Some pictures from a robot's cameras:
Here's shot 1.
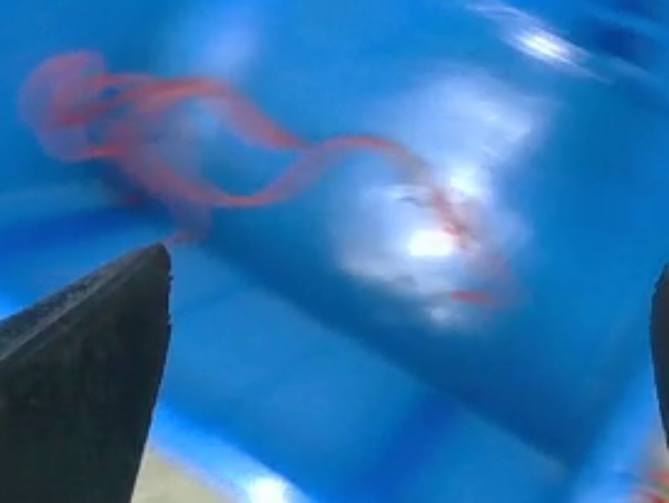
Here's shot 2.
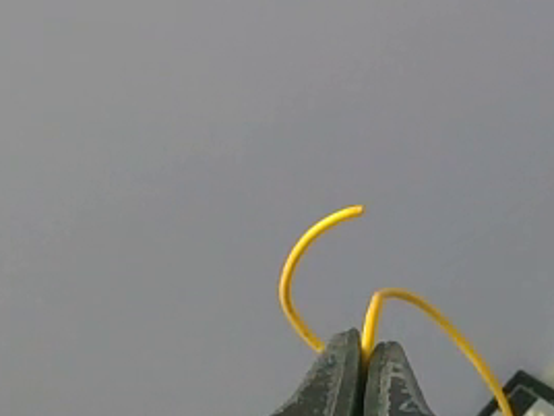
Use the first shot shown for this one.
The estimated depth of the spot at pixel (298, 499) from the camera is 25.4 centimetres.
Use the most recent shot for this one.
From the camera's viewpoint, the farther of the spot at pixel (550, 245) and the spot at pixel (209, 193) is the spot at pixel (550, 245).
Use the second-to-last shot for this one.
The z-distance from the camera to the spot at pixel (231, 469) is 25.8 centimetres.
